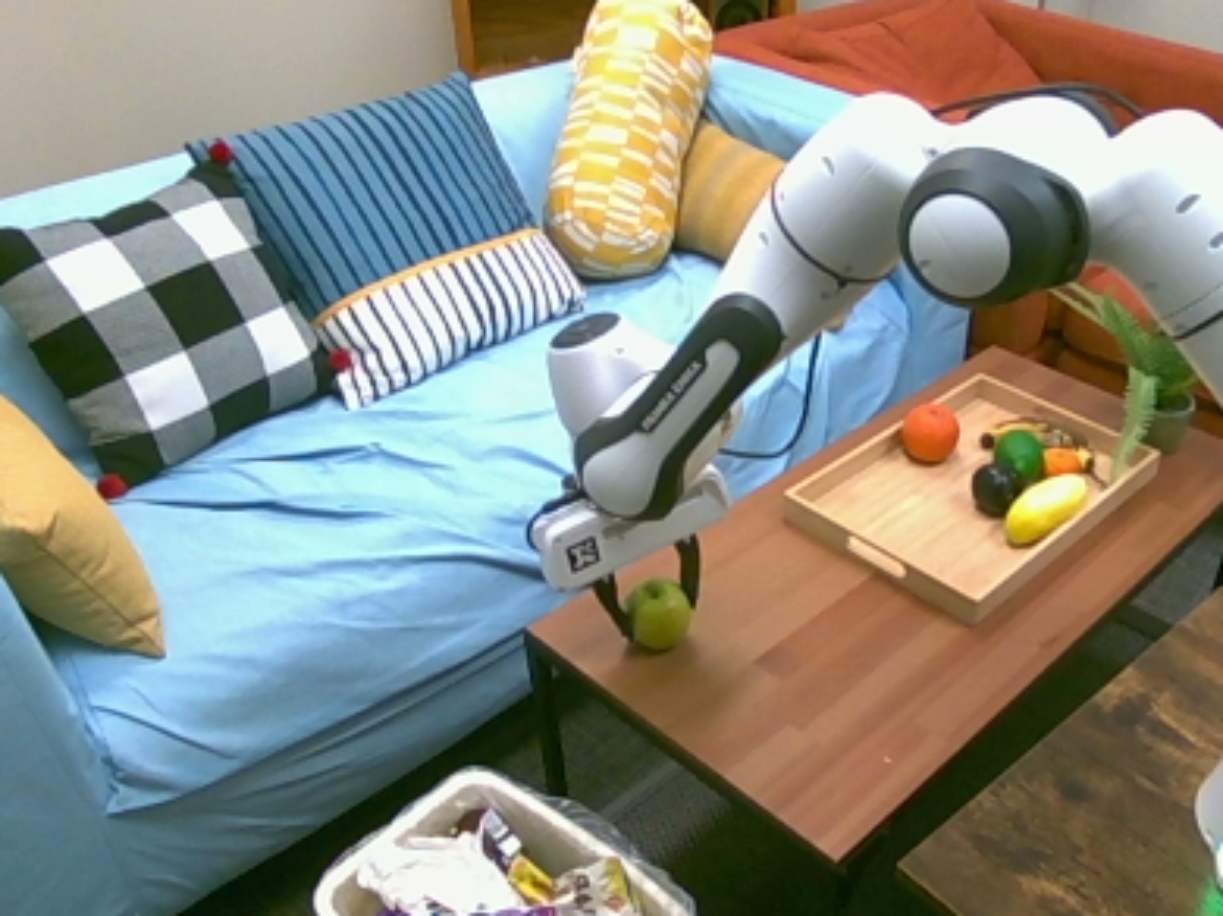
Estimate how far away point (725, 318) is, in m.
0.94
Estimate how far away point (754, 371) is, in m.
0.96
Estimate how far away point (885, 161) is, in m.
0.86
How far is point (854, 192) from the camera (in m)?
0.88
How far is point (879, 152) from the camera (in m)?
0.86
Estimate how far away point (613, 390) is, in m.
1.12
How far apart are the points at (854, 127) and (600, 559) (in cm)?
53.1
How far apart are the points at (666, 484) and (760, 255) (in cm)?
21.1
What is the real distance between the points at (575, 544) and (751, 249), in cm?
39.3
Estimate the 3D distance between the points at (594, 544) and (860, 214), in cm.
47.6
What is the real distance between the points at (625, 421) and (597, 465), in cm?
4.9
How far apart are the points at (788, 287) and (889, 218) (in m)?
0.10
